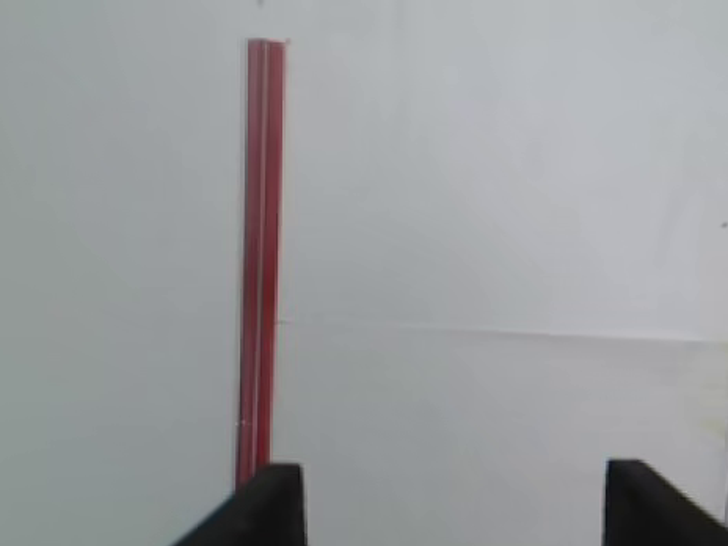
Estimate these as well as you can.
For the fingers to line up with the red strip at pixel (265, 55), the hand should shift two inches left.
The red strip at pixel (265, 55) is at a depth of nine inches.
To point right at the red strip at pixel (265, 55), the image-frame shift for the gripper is up.
